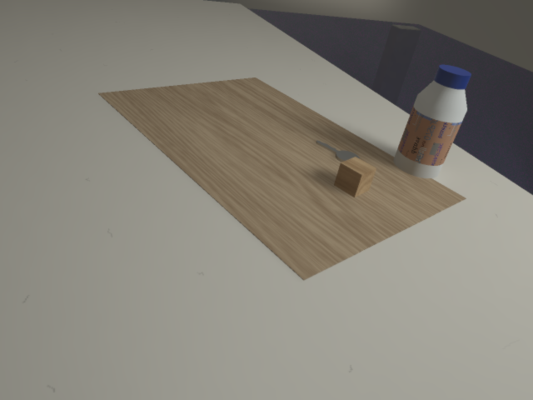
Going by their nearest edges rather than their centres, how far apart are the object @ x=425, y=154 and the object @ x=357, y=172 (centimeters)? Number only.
7

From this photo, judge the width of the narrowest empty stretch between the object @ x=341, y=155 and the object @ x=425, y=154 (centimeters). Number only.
4

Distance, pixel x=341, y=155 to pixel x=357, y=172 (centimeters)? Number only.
7

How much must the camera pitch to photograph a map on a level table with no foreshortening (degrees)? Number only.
57

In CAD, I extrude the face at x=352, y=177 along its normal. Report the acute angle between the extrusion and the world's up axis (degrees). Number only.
90

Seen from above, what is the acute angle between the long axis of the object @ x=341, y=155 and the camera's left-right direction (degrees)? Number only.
26

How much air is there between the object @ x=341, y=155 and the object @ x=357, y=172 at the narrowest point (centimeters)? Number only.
3

